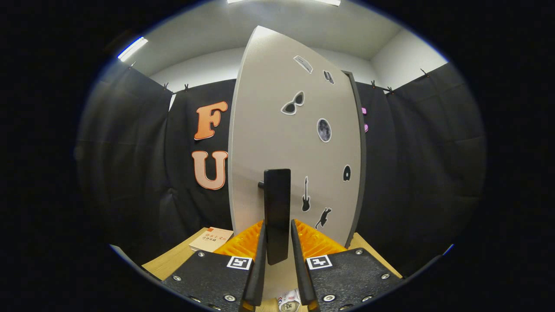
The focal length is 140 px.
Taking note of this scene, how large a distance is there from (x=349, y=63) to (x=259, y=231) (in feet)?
5.95

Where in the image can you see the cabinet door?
(299, 151)

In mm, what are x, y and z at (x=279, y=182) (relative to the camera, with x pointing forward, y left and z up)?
(143, 2, -24)

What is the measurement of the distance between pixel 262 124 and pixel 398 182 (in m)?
1.04

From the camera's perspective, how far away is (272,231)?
0.443 feet

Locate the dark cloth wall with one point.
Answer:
(129, 173)

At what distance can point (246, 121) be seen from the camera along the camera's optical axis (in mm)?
156

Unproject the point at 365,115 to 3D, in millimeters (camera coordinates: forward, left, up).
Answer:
(806, -579, 364)

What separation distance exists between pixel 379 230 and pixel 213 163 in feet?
4.32

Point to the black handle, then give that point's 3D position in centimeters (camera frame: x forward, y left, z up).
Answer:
[277, 212], at (14.0, 0.4, -6.2)

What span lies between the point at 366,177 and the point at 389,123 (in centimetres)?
49.2

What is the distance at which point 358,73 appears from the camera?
1051 millimetres

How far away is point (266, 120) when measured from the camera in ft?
0.56

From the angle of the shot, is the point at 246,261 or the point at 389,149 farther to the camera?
the point at 389,149

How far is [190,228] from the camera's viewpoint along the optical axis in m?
0.81

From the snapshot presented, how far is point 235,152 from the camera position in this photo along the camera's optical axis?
148 mm

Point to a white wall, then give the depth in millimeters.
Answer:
(195,69), 968 millimeters

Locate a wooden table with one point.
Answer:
[173,262]

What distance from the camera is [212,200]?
0.84m

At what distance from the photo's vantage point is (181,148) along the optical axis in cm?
85.7

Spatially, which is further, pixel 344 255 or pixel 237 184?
pixel 237 184

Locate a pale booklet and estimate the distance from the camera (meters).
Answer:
[211,240], 0.523 meters
